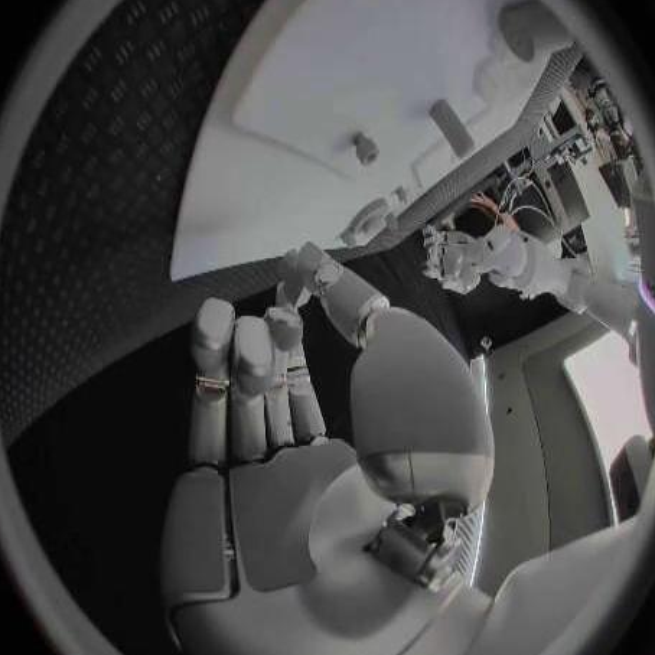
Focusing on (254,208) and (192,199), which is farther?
(254,208)

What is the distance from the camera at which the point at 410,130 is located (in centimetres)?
11.2

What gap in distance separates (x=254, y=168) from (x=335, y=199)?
10.7 cm

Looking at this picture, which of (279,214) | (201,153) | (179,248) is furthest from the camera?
(279,214)

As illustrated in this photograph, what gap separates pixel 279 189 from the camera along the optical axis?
0.122m

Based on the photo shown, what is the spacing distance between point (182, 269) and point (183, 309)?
0.069 metres

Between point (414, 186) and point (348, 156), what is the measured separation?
0.225 meters

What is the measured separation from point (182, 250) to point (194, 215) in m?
0.028

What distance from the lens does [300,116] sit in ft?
0.217

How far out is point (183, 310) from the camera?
6.92 inches

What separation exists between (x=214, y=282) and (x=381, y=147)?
180 mm

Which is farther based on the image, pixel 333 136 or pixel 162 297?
pixel 162 297

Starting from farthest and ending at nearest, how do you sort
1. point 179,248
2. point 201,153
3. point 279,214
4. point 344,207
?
point 344,207
point 279,214
point 179,248
point 201,153

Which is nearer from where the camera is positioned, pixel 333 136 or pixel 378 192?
pixel 333 136

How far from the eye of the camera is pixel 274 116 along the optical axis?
0.059 m

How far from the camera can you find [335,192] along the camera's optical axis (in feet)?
0.554

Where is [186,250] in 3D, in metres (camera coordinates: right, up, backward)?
(-0.098, 0.043, -0.110)

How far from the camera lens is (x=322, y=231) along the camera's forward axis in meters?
0.236

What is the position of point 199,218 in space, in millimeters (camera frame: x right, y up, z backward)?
(-78, 54, -96)

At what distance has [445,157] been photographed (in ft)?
0.656

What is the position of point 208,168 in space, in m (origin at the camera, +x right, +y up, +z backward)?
(-0.059, 0.063, -0.073)

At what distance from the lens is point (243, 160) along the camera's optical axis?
0.271ft

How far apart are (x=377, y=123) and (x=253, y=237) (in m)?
0.120
